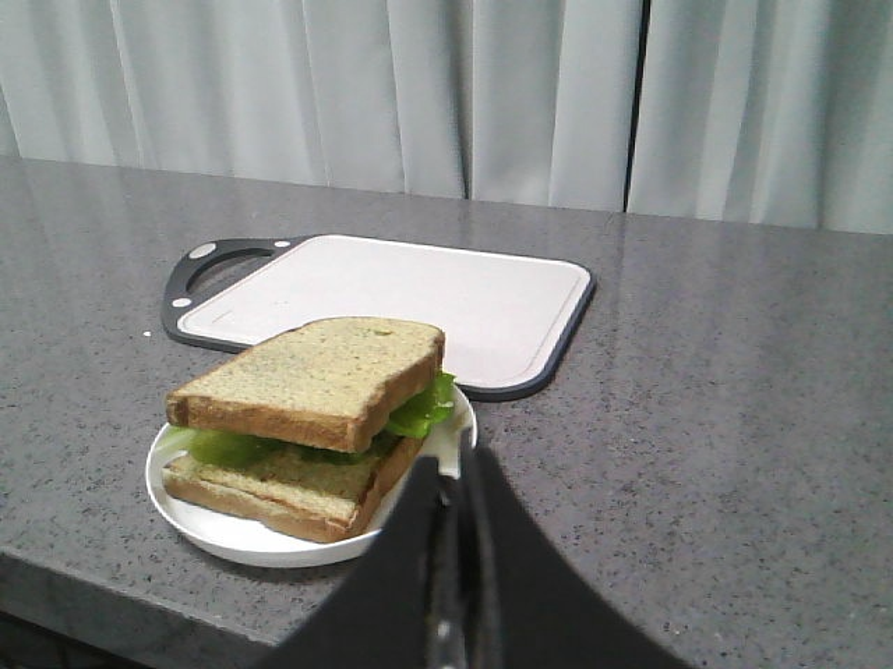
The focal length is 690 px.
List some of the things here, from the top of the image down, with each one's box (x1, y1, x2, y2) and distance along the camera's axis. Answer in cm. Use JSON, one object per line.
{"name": "white cutting board", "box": [172, 234, 594, 399], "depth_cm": 55.3}
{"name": "sandwich", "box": [162, 316, 452, 542], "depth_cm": 32.4}
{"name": "white plate", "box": [145, 387, 477, 567], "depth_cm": 34.6}

